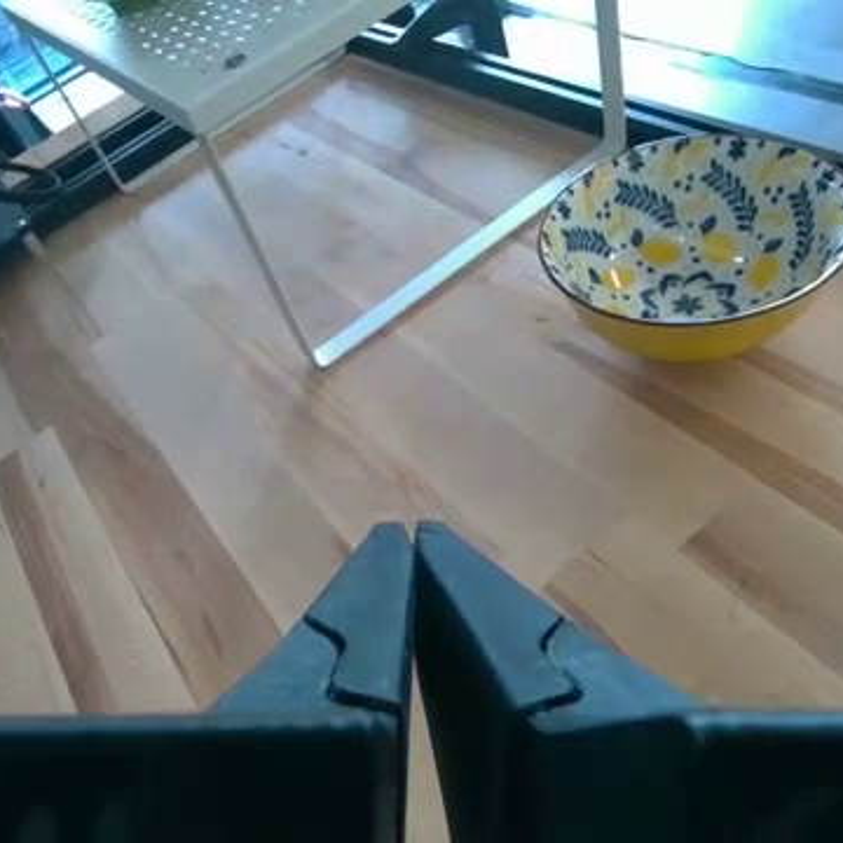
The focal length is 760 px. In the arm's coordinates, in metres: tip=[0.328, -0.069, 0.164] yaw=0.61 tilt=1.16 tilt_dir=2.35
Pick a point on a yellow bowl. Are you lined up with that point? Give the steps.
Yellow bowl: at (701, 230)
Going straight down, the gripper lands: below the picture
Offset right in the picture ≈ 0.108 m
Offset up in the picture ≈ 0.247 m
Picture right, in the arm's axes = (cos(yaw), sin(yaw)) = (cos(0.61), sin(0.61)) = (0.820, 0.573)
Picture up, in the arm's axes = (-sin(yaw), cos(yaw)) = (-0.573, 0.820)
Move = offset right · picture right + offset up · picture up = 0.108 · (0.820, 0.573) + 0.247 · (-0.573, 0.820) = (-0.053, 0.264) m
Target = tip + move = (0.328, -0.069) + (-0.053, 0.264) = (0.275, 0.195) m
Distance to move = √((-0.053)² + 0.264²) = 0.269 m
Lined up (within 0.02 m)? 0.269 ≥ 0.02, so no
